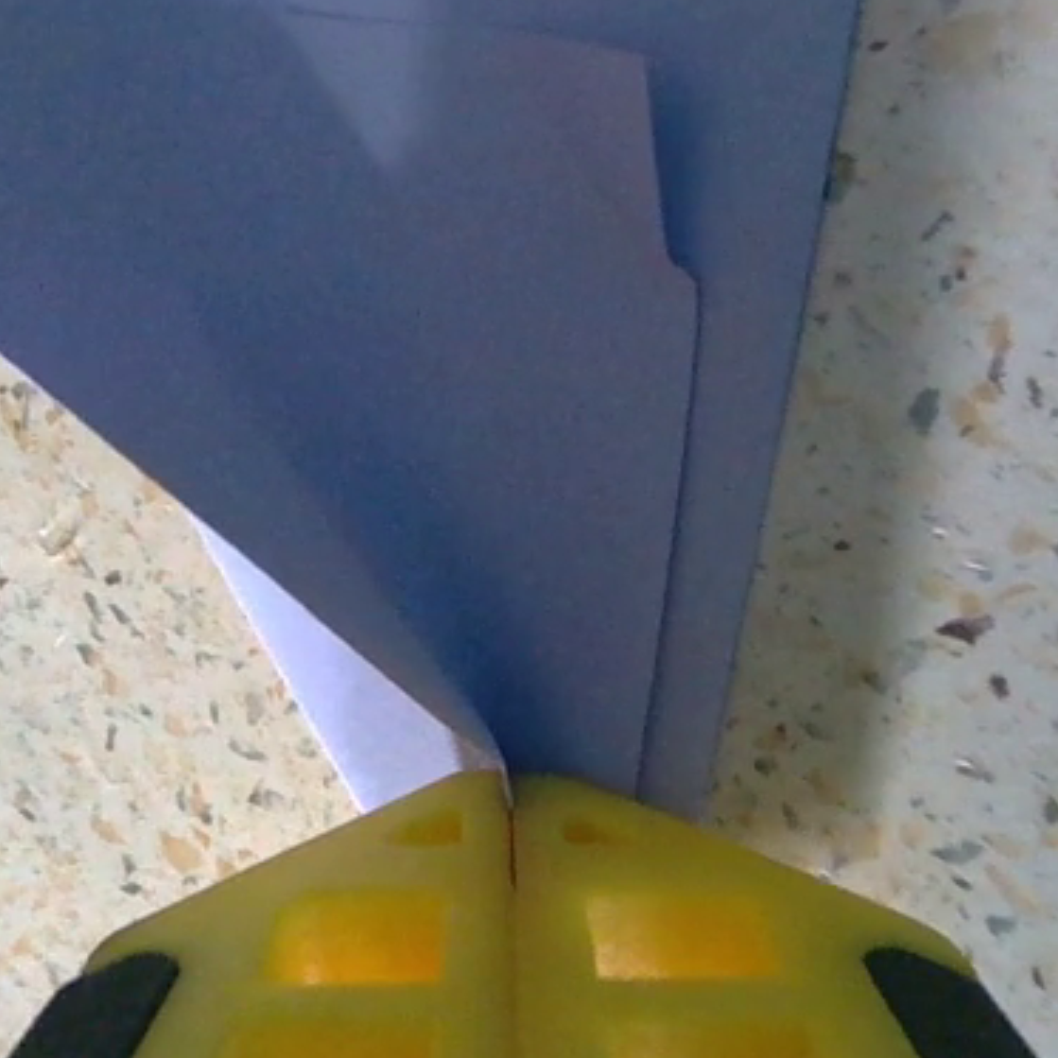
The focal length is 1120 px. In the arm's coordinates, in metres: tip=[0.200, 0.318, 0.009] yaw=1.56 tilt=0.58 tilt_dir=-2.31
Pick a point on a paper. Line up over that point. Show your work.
Paper: pixel (208, 131)
Going straight down, the gripper lands at: (527, 822)
Error right in the image ≈ -0.030 m
Error up in the image ≈ 0.060 m
Image right, in the arm's axes = (cos(yaw), sin(yaw)) = (cos(1.56), sin(1.56)) = (0.011, 1.000)
Image up, in the arm's axes = (-sin(yaw), cos(yaw)) = (-1.000, 0.011)
Move = error right · image right + error up · image up = -0.030 · (0.011, 1.000) + 0.060 · (-1.000, 0.011) = (-0.060, -0.029) m
Goal = tip + move = (0.200, 0.318) + (-0.060, -0.029) = (0.140, 0.289) m
Distance to move = √((-0.060)² + (-0.029)²) = 0.067 m
Lined up to begin with (within 0.02 m)? 0.067 ≥ 0.02, so no
